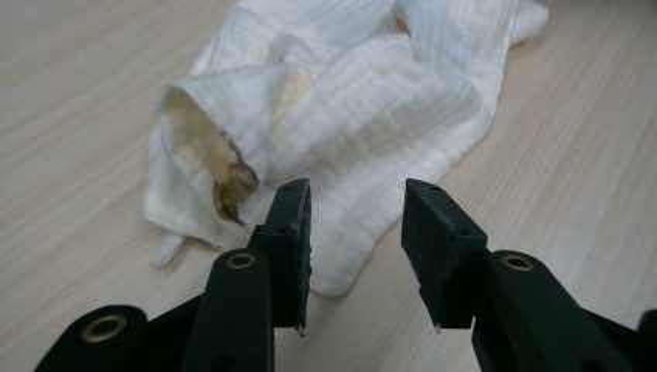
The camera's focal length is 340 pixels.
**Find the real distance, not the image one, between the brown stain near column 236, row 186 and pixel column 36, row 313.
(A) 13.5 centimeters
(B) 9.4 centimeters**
B

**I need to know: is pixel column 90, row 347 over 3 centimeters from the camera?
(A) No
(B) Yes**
B

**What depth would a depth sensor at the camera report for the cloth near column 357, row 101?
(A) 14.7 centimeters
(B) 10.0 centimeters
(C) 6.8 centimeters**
A

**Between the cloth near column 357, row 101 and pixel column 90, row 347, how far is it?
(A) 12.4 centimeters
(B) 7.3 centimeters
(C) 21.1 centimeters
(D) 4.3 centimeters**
A

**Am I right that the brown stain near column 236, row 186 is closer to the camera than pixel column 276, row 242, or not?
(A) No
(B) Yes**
A

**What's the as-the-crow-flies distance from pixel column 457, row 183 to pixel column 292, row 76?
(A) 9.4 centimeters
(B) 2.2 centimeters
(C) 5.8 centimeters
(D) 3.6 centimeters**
A

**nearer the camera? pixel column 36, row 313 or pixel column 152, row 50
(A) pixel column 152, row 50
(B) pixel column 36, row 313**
B

